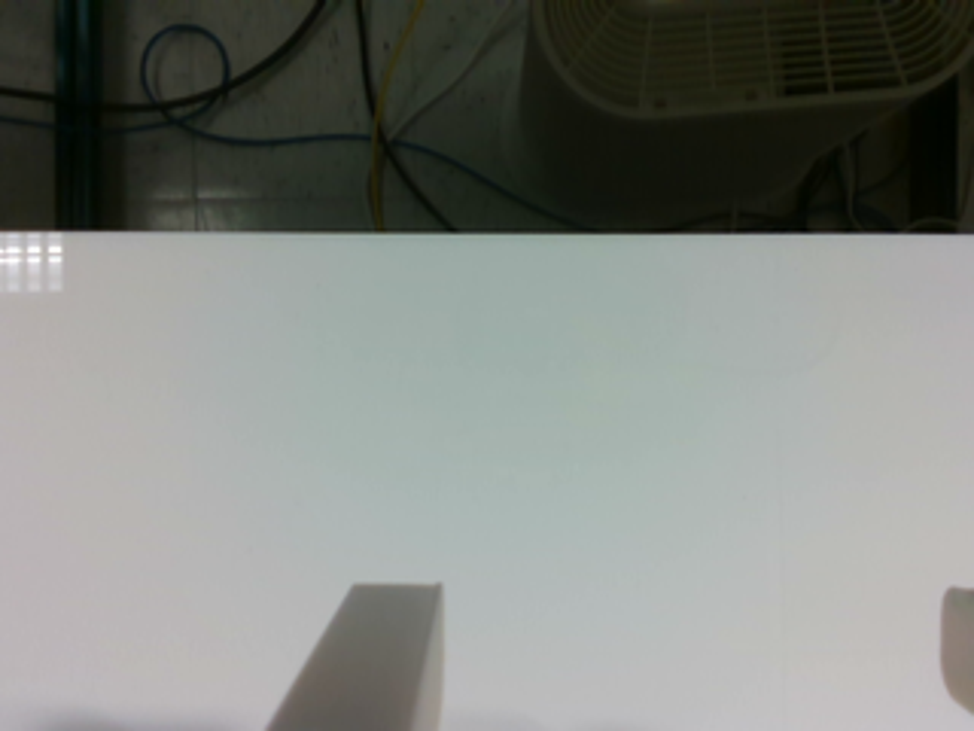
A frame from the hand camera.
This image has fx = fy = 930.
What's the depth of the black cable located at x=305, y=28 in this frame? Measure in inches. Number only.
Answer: 50.6
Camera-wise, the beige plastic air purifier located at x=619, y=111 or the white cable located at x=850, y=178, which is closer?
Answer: beige plastic air purifier
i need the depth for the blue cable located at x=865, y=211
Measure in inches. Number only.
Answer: 50.5
